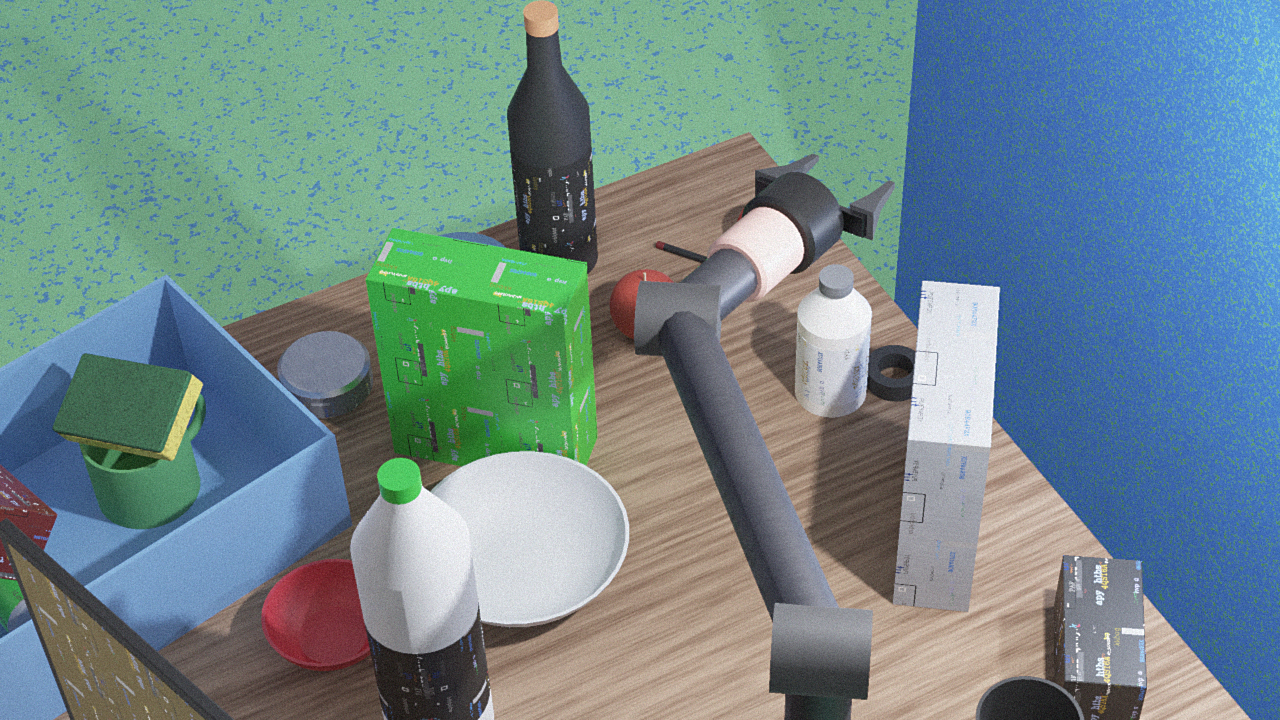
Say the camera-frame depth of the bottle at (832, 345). Roughly 1.94 m
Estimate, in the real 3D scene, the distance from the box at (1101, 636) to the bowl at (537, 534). Roughly 0.49 m
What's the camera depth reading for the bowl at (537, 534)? Roughly 1.92 m
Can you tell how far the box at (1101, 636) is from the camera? Roughly 1.75 m
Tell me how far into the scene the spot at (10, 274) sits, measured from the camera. Roughly 3.12 m
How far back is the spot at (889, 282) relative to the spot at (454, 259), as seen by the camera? Roughly 1.22 m
